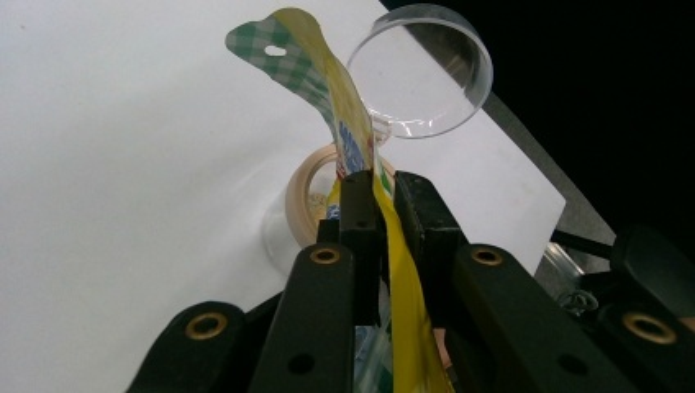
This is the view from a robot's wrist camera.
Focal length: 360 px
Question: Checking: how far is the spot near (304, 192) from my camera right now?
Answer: 20.4cm.

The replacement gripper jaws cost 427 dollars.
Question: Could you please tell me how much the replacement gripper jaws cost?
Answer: 427 dollars

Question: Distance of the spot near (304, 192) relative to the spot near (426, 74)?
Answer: 9.8cm.

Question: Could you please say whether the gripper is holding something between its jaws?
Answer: Yes, it is.

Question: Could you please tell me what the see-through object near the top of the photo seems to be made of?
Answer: Clear plastic

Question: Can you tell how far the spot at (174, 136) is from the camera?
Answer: 27.6cm.

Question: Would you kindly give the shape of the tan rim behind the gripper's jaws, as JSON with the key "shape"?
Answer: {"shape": "round"}

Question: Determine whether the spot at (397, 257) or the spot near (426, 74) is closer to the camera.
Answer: The spot at (397, 257).

